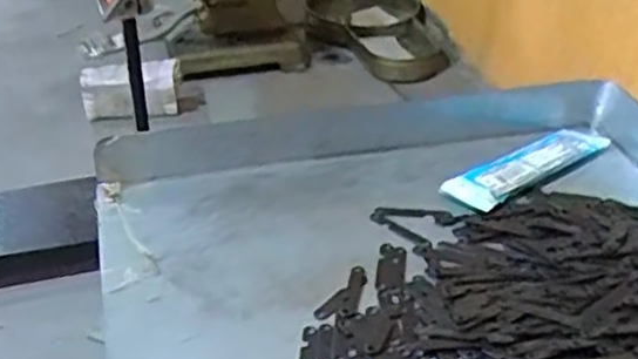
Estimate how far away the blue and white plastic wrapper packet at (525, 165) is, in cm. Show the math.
Edges: (456, 202), (599, 135)
Physical span ≈ 11.5 cm
Span in the image = √((599 - 456)² + (202 - 135)²) = 158 px
Focal length ≈ 850 px
Depth = focal length · physical span / span in the image = 850 · 11.5 / 158 = 61.9 cm
